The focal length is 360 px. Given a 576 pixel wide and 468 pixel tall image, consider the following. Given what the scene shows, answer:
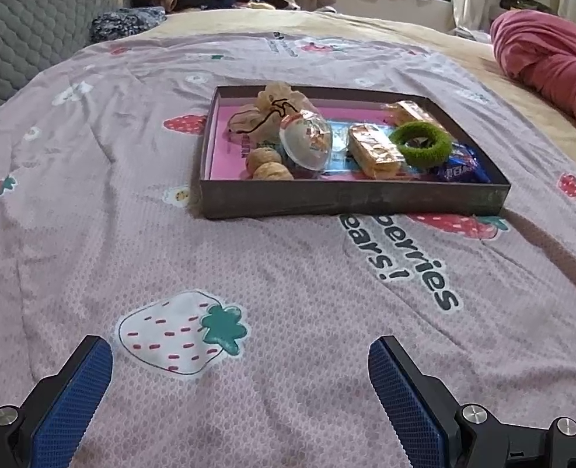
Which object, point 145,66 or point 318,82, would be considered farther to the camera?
point 145,66

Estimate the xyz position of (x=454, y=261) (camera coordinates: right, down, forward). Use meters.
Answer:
(0.132, 0.021, 0.263)

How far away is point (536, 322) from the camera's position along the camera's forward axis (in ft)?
0.69

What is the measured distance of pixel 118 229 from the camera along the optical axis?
26.2 cm

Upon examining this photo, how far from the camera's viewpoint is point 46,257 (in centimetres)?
23.0

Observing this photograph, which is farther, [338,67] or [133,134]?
[338,67]

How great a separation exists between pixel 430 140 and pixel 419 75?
371 millimetres

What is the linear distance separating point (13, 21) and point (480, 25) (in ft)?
10.55

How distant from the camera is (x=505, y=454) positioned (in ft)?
0.19

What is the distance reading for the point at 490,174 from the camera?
34.5cm

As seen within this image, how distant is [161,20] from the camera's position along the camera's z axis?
1177mm

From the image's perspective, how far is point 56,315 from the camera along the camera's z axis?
192 millimetres

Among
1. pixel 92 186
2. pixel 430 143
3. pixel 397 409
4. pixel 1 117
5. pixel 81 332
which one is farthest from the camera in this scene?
pixel 1 117

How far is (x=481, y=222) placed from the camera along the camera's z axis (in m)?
0.31

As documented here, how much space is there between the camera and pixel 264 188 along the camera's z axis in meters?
0.29

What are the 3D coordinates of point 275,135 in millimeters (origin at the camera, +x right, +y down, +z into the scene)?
(-12, -100, 357)

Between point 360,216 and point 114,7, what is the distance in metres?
1.46

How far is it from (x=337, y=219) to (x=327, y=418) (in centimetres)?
17.5

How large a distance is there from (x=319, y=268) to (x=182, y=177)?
0.17 meters

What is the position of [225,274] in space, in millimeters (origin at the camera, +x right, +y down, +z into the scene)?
(-42, 27, 239)

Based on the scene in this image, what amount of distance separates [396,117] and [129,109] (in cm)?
35.9

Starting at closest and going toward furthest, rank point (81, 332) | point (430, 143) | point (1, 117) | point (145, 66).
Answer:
1. point (81, 332)
2. point (430, 143)
3. point (1, 117)
4. point (145, 66)

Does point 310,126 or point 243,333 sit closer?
point 243,333
